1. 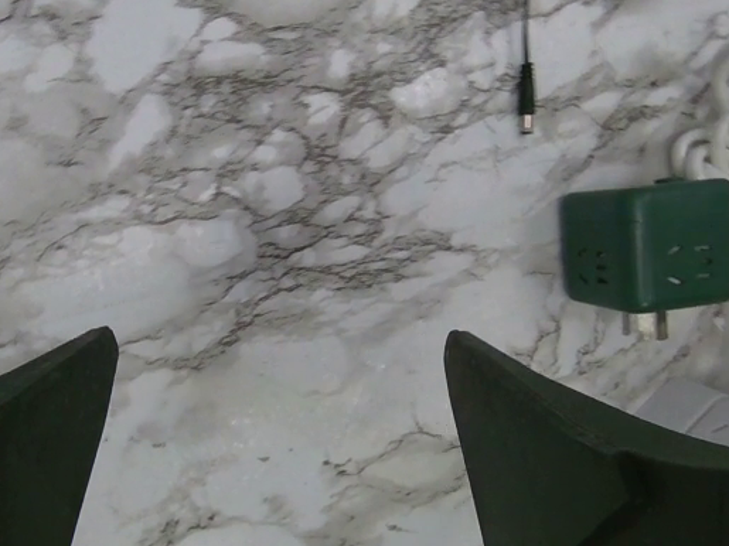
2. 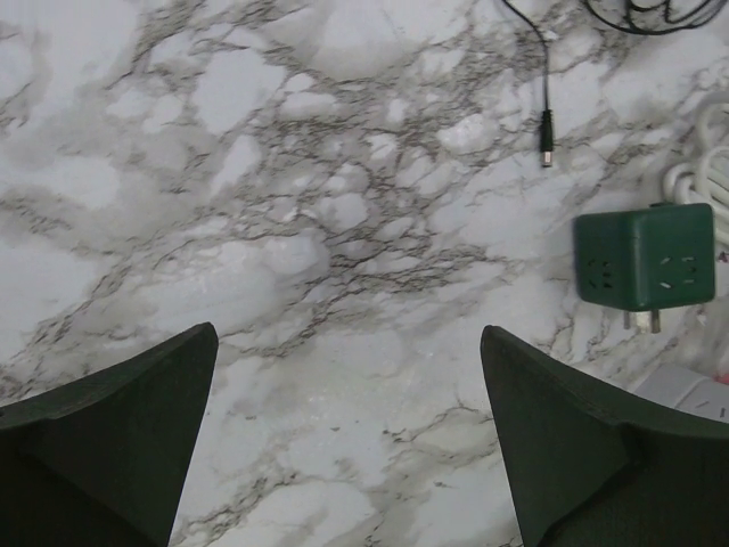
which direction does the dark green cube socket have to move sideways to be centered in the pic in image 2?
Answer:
left
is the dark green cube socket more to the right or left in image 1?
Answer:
right
